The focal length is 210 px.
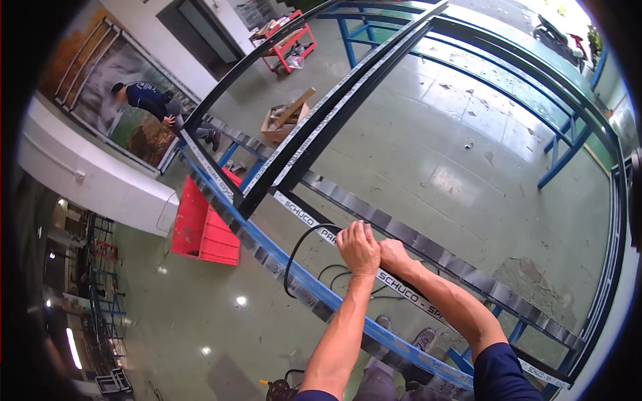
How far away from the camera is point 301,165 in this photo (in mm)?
660

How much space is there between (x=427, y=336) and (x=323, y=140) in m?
1.235

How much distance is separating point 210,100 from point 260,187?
0.999 metres

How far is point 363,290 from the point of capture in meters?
0.398

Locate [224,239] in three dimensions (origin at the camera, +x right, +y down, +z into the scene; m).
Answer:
(-0.858, 0.317, 1.475)

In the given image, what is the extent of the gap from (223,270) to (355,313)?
157.1 cm

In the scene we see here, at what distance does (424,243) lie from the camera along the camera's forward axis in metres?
0.491

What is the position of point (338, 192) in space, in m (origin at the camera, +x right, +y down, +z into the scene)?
(0.021, -0.024, 0.618)

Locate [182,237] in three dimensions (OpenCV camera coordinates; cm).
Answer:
(-134.1, 33.8, 148.3)

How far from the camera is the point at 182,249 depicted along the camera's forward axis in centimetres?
147.2

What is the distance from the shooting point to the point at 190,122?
3.469 ft

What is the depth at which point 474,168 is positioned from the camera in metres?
1.263

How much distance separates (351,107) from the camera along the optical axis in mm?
683

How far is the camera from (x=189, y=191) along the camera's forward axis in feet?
5.342

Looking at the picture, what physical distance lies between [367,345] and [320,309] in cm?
16.6

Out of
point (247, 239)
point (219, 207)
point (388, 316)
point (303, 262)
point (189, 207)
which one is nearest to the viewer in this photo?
point (247, 239)

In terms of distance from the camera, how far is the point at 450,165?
132.4 cm

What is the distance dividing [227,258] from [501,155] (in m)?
2.351

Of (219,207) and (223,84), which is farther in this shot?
(223,84)

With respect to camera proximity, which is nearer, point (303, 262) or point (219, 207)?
point (219, 207)

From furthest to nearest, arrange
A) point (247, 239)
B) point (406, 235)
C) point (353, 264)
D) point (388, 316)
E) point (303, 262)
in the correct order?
1. point (303, 262)
2. point (388, 316)
3. point (247, 239)
4. point (406, 235)
5. point (353, 264)

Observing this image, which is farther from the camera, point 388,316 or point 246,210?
point 388,316

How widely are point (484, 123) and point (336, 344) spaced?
6.120 feet
